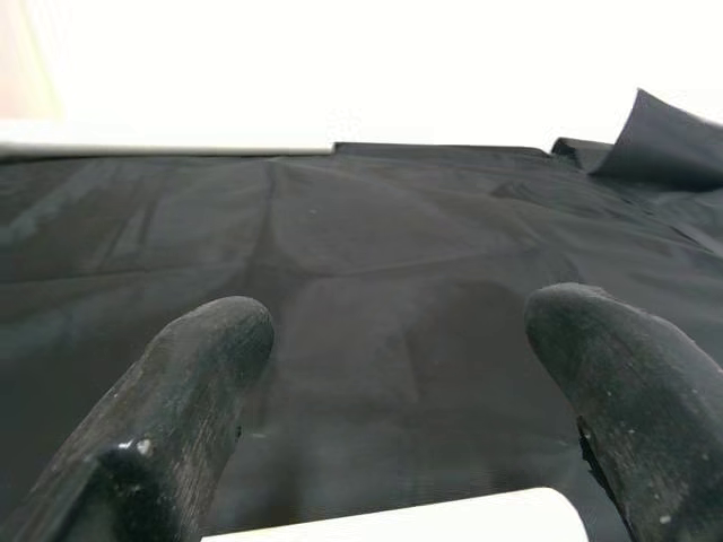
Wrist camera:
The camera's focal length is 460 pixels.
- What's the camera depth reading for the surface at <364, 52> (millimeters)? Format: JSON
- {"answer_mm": 525}
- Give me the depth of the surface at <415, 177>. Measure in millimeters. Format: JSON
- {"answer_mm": 464}
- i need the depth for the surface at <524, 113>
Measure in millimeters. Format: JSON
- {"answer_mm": 571}
